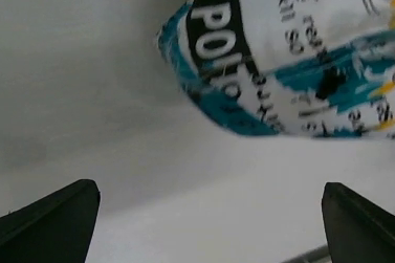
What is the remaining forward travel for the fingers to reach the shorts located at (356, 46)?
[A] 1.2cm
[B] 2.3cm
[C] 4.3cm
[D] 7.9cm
B

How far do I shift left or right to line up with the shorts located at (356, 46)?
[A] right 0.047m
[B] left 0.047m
A

